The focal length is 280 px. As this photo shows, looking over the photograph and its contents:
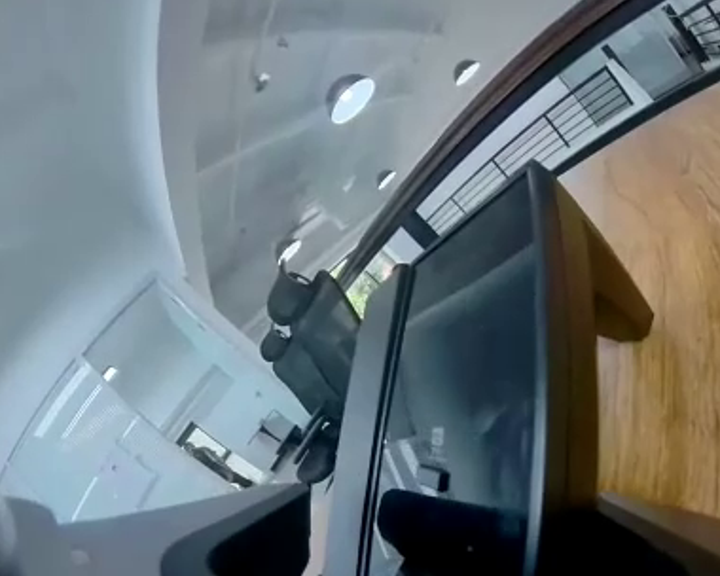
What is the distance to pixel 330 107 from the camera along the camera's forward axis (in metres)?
2.37

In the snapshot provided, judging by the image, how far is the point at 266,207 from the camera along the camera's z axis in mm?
4993

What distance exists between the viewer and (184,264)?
237.0 cm

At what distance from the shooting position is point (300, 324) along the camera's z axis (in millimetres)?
1216

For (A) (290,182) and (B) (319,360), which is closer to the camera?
(B) (319,360)

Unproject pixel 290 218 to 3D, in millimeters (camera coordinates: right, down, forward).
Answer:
(-1187, -1184, 5121)

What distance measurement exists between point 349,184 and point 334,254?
137.7 centimetres

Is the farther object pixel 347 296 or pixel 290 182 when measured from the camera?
pixel 290 182

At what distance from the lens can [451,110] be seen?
177.58 inches

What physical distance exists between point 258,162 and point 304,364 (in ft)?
10.62

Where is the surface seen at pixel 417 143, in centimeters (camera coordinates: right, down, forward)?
(95.2, -273.7, 522.7)

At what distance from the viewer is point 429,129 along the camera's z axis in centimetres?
494.9

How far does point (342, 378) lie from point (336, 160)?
4919 mm

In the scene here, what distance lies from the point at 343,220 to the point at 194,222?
3.44 meters

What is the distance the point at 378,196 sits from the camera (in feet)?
18.58

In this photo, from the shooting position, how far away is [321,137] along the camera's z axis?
4.70m

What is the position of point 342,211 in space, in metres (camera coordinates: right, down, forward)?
(-0.344, -1.383, 5.375)

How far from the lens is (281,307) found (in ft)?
3.96

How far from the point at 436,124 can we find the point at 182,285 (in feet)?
15.04

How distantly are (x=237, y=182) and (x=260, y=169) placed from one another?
416 millimetres
